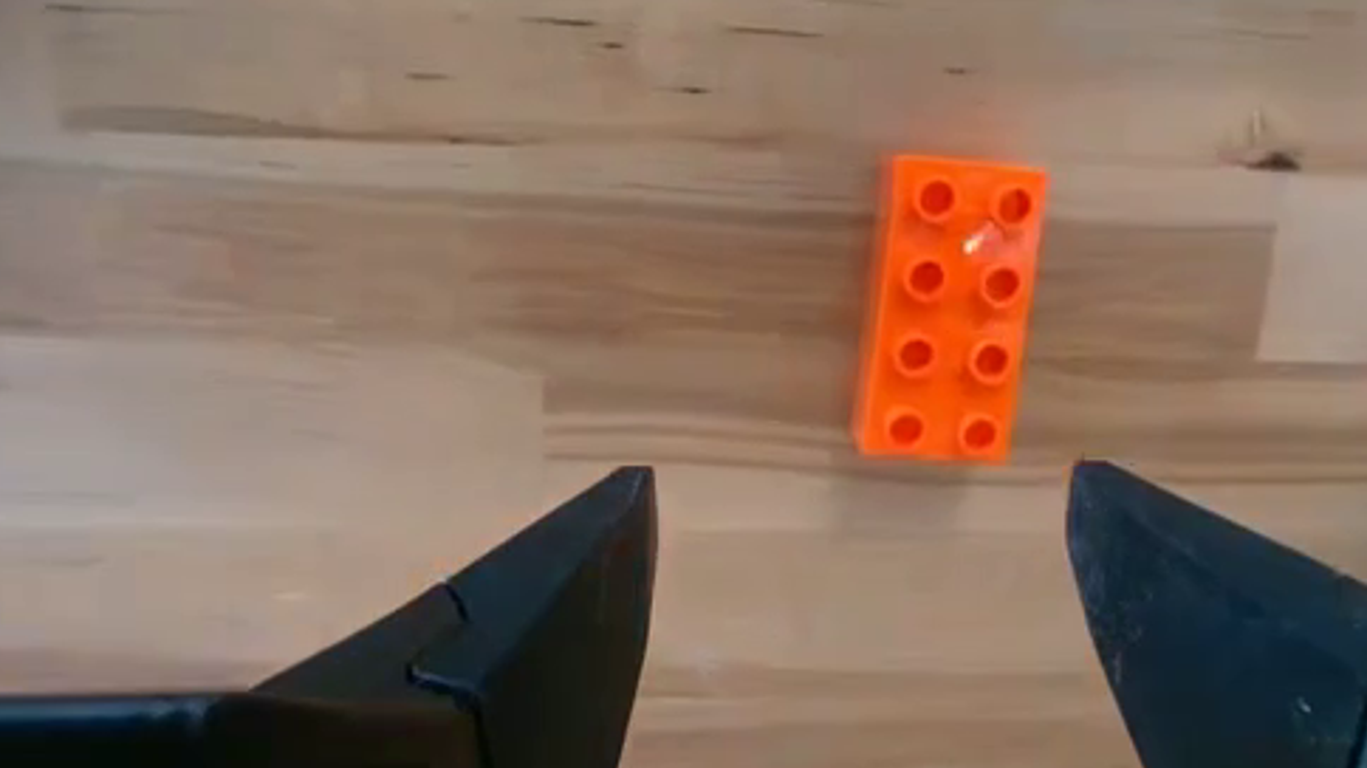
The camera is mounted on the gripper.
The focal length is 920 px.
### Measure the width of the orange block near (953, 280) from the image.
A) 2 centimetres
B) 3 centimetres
B

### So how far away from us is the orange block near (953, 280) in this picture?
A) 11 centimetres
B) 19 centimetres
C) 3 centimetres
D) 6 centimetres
B

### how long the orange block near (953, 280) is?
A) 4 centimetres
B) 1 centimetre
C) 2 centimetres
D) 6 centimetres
D

